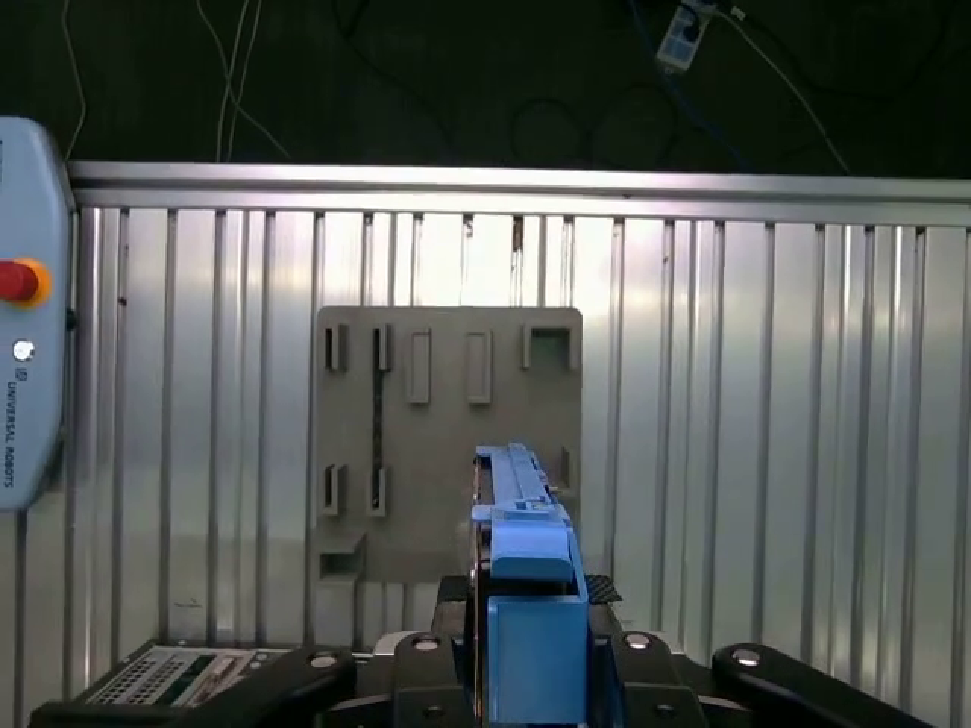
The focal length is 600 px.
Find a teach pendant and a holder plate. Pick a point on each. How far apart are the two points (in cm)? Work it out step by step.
Teach pendant: pixel (25, 302), depth ≈ 44.5 cm
Holder plate: pixel (448, 379), depth ≈ 47.0 cm
Difference in the image plane ≈ 32.1 cm
Depth difference = 47.0 − 44.5 = 2.5 cm
Total distance = √(difference in the image plane² + depth difference²) = √(32.1² + 2.5²) = 32.2 cm
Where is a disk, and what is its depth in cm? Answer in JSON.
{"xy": [522, 531], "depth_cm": 13.1}
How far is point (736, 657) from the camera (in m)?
0.108
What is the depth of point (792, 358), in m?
0.476
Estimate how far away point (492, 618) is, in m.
0.123
